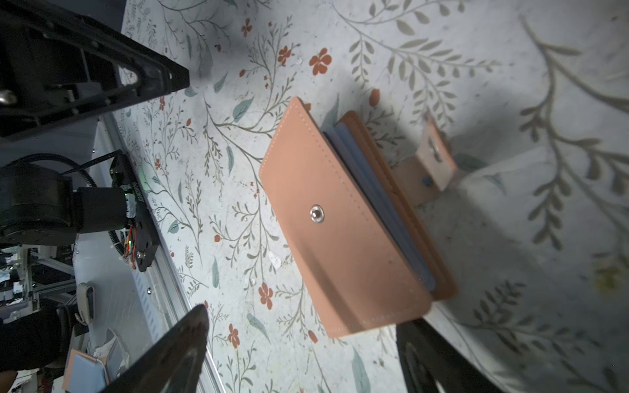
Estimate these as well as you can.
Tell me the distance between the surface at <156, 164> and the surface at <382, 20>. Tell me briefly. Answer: Estimated: 0.316 metres.
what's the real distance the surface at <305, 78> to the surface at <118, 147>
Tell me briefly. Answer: Around 0.440 metres.
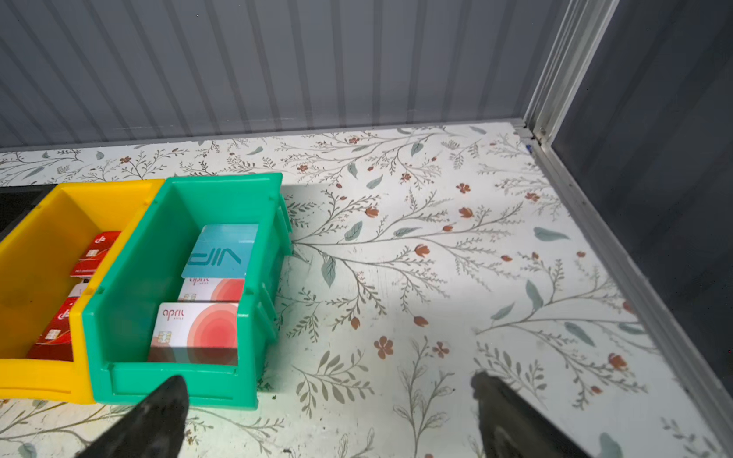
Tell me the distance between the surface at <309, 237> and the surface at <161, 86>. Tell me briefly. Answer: Estimated: 0.359 metres.
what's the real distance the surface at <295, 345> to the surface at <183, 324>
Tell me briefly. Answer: Around 0.098 metres.
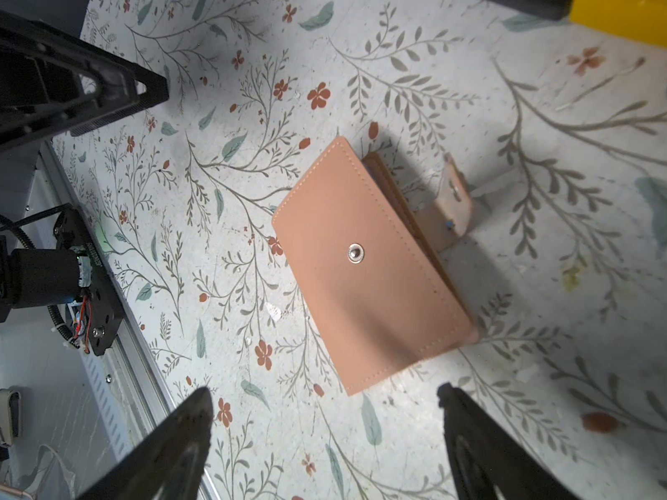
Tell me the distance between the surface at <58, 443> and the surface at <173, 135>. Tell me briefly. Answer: Estimated: 0.439 metres.
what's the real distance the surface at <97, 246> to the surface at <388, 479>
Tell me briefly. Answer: Around 0.398 metres.
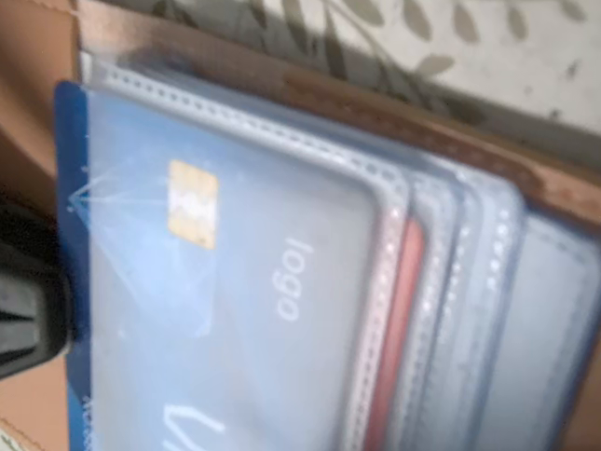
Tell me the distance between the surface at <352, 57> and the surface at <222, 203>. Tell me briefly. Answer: Estimated: 0.027 metres.
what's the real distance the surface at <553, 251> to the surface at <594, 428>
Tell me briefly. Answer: Around 0.022 metres.
